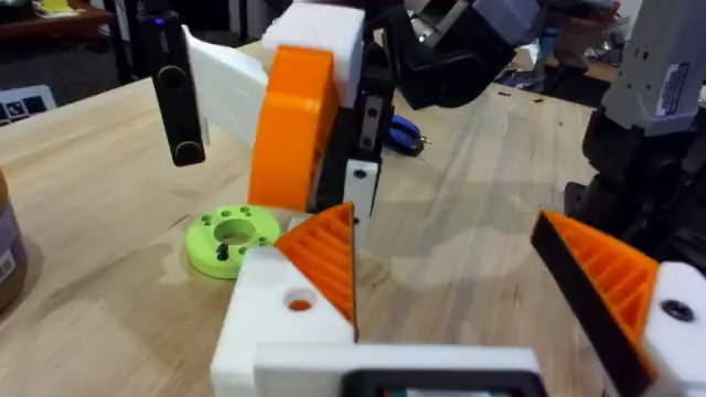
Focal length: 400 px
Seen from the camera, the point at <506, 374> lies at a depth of 0.12 metres.
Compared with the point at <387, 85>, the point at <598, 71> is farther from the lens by 1.35 metres.
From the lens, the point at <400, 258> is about 0.41 metres away.
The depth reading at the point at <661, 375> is 0.12 metres.
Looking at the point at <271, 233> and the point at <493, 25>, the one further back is the point at <271, 233>.
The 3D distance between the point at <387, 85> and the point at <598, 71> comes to 1.71 metres.
